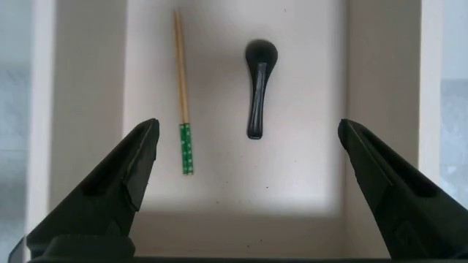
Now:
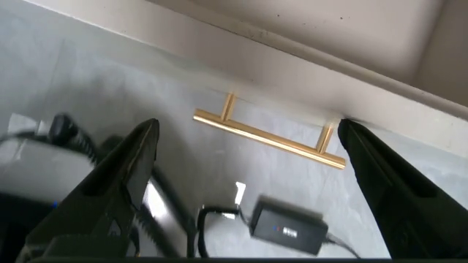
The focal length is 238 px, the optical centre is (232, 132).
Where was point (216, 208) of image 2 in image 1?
out of view
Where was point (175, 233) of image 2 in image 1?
out of view
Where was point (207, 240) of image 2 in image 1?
out of view
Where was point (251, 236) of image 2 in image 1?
out of view
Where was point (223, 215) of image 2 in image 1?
out of view
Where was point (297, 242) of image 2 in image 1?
out of view
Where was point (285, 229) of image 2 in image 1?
out of view
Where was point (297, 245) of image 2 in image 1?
out of view
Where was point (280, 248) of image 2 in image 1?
out of view
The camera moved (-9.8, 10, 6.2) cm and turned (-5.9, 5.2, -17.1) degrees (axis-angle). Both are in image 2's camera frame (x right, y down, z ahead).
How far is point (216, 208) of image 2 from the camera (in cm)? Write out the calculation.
In image 1: out of view, so can't triangulate
Depth by eye ≈ 66.5 cm
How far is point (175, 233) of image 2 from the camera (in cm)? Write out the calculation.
In image 1: out of view, so can't triangulate
Depth by eye ≈ 44.0 cm
